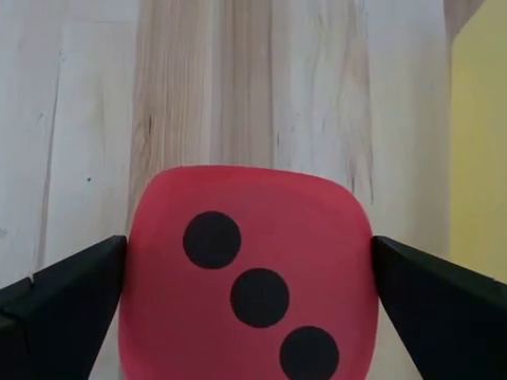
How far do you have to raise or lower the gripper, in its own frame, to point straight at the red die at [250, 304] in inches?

0.4 in down.

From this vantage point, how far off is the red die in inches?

3.9 in.

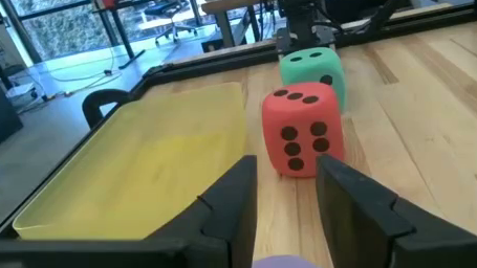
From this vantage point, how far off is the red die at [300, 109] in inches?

13.1 in.

